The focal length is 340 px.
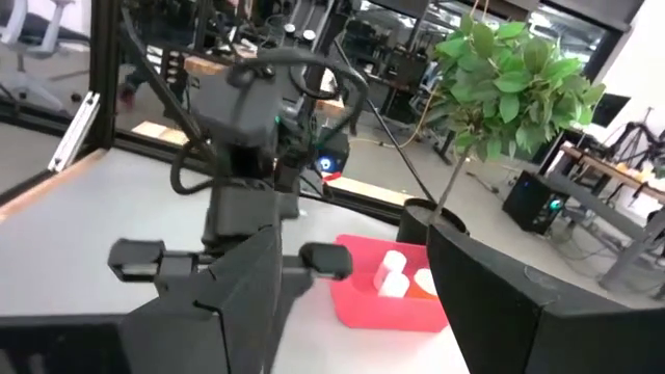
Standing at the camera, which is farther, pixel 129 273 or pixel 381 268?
pixel 381 268

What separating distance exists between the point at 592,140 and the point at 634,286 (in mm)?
1458

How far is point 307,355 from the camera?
1.259 ft

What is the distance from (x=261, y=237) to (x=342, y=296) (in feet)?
1.212

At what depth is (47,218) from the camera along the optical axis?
44.9cm

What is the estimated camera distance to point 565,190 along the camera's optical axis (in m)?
3.096

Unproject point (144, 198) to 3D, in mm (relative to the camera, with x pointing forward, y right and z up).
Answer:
(549, -306, -24)

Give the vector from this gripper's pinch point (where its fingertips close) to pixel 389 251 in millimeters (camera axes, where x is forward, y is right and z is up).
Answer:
(407, 78, -85)

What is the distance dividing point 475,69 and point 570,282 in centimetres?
285.9

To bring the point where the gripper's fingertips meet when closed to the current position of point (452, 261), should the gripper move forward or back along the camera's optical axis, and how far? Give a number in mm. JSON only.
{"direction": "back", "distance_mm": 21}

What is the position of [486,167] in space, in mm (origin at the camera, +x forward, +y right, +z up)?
(4779, 2213, 232)

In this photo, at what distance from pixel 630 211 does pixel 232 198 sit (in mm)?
3615

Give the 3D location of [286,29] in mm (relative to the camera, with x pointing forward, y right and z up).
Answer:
(379, -51, 174)

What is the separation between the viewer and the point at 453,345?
466mm

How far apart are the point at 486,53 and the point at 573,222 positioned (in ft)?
12.110

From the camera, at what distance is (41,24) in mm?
2623

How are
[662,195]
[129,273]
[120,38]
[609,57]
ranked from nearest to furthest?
[129,273], [120,38], [662,195], [609,57]

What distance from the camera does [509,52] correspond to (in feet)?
1.317

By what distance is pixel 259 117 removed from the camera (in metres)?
0.233

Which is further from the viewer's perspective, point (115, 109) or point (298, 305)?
point (115, 109)

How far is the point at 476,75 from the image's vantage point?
42.8 cm

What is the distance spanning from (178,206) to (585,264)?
348.5 centimetres

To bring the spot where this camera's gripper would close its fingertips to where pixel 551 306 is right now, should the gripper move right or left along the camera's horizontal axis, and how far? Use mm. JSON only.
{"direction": "right", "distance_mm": 28}

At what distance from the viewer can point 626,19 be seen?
3941 millimetres

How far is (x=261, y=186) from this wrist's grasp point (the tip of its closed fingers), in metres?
0.169

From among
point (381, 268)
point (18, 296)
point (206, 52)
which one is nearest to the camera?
point (18, 296)

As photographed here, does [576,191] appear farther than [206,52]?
Yes
